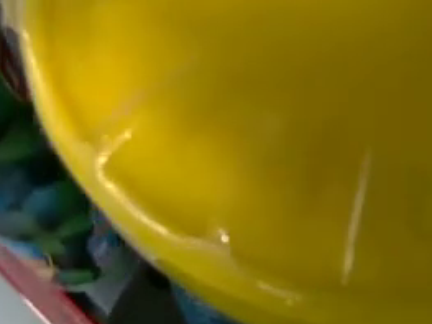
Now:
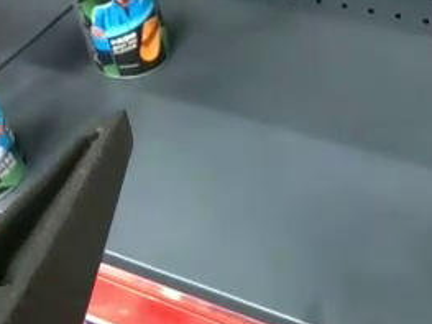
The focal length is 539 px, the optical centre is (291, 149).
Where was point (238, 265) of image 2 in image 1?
out of view
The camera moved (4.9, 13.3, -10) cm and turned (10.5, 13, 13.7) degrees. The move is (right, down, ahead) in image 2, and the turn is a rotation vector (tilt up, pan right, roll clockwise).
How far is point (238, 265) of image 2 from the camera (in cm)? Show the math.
Match in image 1: out of view, so can't triangulate
Depth by eye ≈ 32.0 cm
